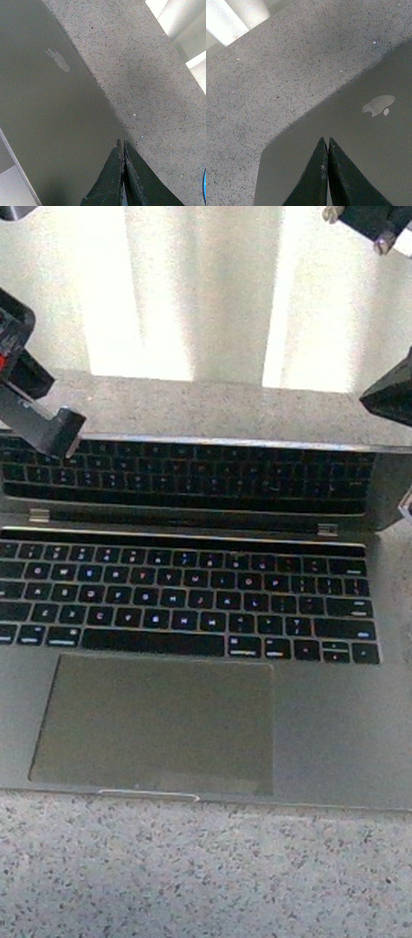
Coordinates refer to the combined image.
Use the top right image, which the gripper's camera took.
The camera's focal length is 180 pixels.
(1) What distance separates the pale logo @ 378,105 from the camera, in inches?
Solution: Close to 10.2 inches.
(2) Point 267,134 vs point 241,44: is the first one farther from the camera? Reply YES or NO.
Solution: NO
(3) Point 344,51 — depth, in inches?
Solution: 12.2 inches from the camera.
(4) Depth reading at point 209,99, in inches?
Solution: 13.0 inches from the camera.
